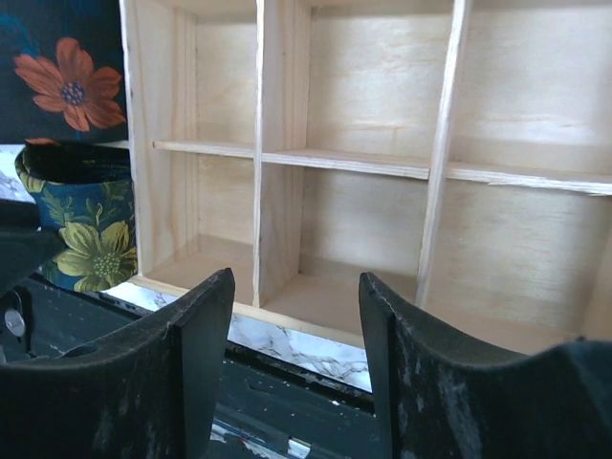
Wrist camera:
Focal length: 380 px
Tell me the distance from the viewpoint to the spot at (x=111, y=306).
31.6 cm
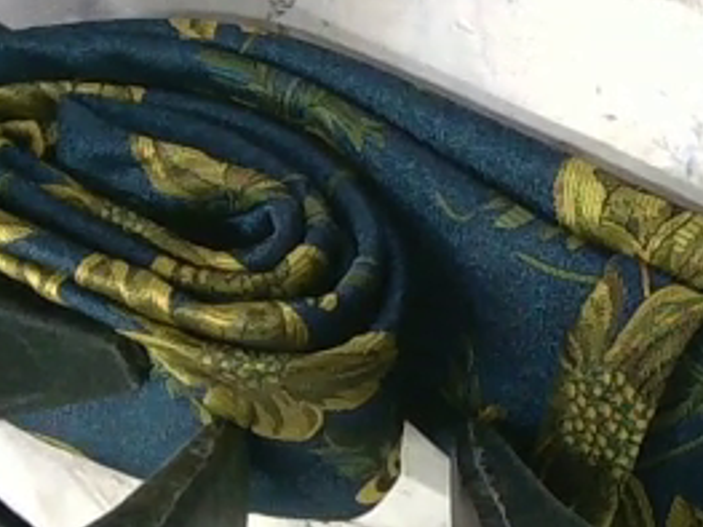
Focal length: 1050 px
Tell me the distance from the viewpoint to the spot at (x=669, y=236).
11.9 cm
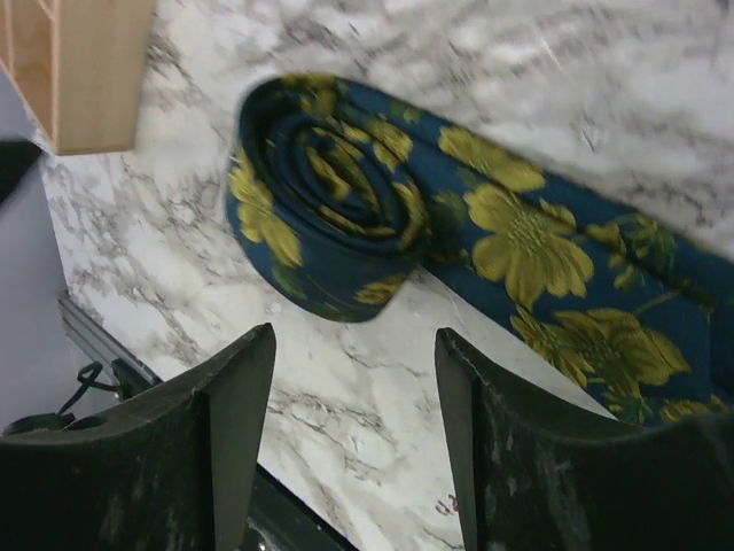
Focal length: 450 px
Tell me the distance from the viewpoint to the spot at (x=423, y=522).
24.7 cm
